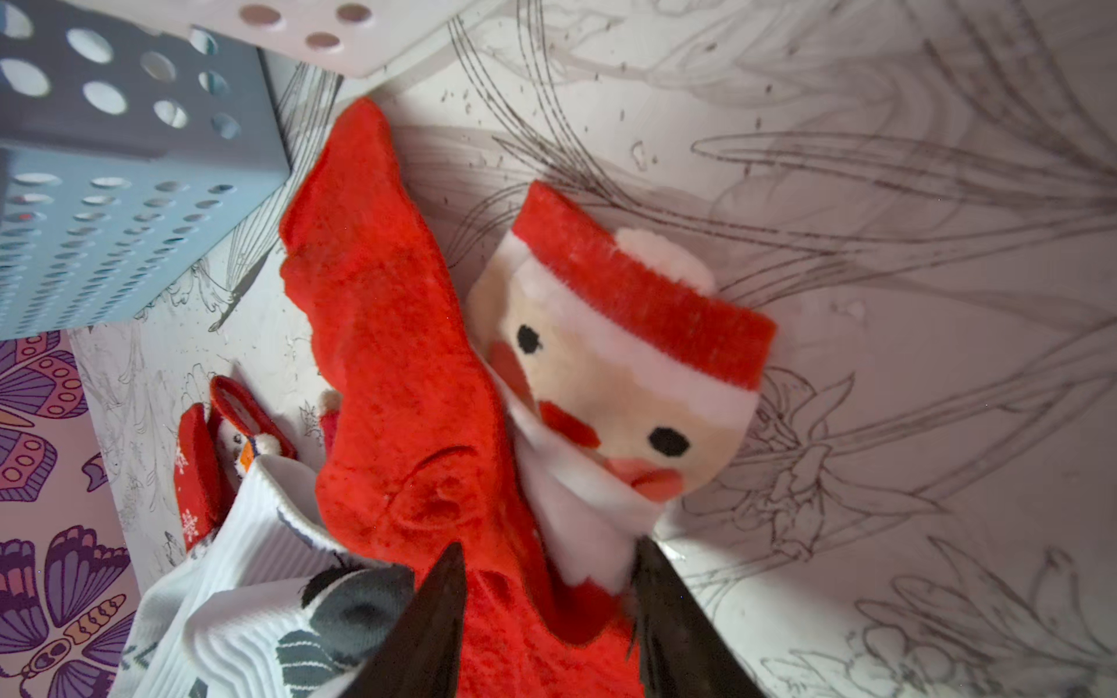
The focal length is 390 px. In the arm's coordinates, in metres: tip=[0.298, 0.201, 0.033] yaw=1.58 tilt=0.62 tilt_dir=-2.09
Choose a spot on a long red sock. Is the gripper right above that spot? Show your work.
Long red sock: pixel (392, 363)
Where the gripper would land: (550, 565)
Gap right in the picture ≈ -0.041 m
Gap up in the picture ≈ 0.044 m
Picture right, in the arm's axes = (cos(yaw), sin(yaw)) = (cos(1.58), sin(1.58)) = (-0.009, 1.000)
Picture up, in the arm's axes = (-sin(yaw), cos(yaw)) = (-1.000, -0.009)
Move = gap right × picture right + gap up × picture up = -0.041 × (-0.009, 1.000) + 0.044 × (-1.000, -0.009) = (-0.044, -0.041) m
New position = tip + move = (0.298, 0.201) + (-0.044, -0.041) = (0.254, 0.160) m
Distance to move = √((-0.044)² + (-0.041)²) = 0.060 m
Lined up (within 0.02 m)? 0.060 ≥ 0.02, so no
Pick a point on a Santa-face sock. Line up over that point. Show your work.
Santa-face sock: pixel (622, 374)
Where the gripper would land: (550, 565)
Gap right in the picture ≈ 0.014 m
Gap up in the picture ≈ 0.046 m
Picture right, in the arm's axes = (cos(yaw), sin(yaw)) = (cos(1.58), sin(1.58)) = (-0.009, 1.000)
Picture up, in the arm's axes = (-sin(yaw), cos(yaw)) = (-1.000, -0.009)
Move = gap right × picture right + gap up × picture up = 0.014 × (-0.009, 1.000) + 0.046 × (-1.000, -0.009) = (-0.046, 0.014) m
New position = tip + move = (0.298, 0.201) + (-0.046, 0.014) = (0.252, 0.215) m
Distance to move = √((-0.046)² + 0.014²) = 0.048 m
Lined up already (within 0.02 m)? 0.048 ≥ 0.02, so no
